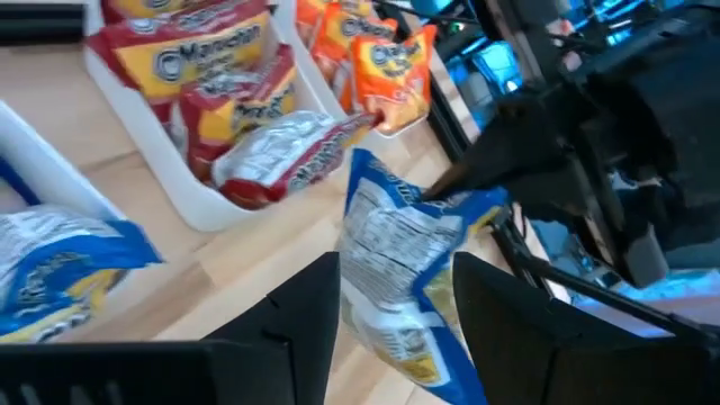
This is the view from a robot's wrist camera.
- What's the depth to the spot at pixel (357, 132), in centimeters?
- I'd say 30.0 centimeters.
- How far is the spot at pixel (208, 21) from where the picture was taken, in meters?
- About 0.261 meters from the camera.
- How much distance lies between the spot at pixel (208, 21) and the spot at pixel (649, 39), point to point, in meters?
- 0.272 meters or so.
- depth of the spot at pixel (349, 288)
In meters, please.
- 0.201 meters.
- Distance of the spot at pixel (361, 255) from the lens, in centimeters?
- It's roughly 20.3 centimeters from the lens.
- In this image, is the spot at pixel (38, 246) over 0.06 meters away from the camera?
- Yes.
